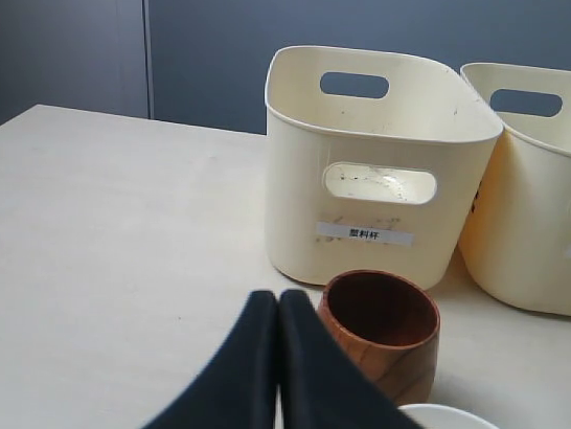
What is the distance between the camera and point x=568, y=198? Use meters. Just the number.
0.397
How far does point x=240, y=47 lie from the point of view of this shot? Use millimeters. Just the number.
1002
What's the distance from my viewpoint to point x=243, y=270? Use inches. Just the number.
18.5
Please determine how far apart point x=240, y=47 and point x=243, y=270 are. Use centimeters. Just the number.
65.6
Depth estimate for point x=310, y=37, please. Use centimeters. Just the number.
98.1
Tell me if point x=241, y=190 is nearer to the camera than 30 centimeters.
no
